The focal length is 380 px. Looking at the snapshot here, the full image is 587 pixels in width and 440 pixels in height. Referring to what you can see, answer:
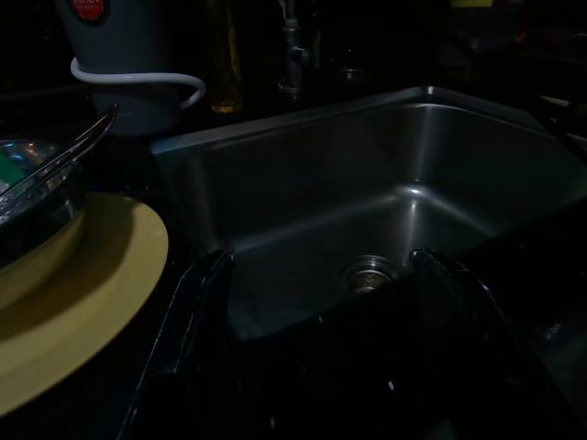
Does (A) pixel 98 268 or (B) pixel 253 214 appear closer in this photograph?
(A) pixel 98 268

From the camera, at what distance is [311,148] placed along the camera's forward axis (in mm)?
598

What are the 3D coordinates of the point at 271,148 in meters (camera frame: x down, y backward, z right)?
(-0.101, -0.566, -0.039)

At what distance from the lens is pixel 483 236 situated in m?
0.608

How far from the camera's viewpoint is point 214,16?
1.572 feet

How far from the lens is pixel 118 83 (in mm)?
433

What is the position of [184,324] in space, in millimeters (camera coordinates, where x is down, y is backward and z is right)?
(22, -74, -22)

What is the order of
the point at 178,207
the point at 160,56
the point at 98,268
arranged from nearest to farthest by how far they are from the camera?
the point at 98,268 → the point at 178,207 → the point at 160,56

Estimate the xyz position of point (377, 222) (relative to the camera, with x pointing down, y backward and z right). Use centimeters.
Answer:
(1.2, -67.2, 14.4)

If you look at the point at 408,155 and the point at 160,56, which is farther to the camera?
the point at 408,155

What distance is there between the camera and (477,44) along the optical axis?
0.697 meters

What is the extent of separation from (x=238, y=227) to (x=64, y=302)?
0.369 meters

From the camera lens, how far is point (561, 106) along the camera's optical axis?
1.694 feet

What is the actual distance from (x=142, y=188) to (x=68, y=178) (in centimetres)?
14.3

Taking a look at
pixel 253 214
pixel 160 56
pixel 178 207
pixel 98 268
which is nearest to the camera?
pixel 98 268

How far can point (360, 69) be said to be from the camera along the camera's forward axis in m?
0.668

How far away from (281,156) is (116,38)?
26.2 cm

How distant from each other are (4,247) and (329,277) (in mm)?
430

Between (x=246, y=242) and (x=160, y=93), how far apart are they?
0.254 metres

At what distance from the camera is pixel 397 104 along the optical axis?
0.636 m

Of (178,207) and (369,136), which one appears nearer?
(178,207)

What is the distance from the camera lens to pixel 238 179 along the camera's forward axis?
0.557m
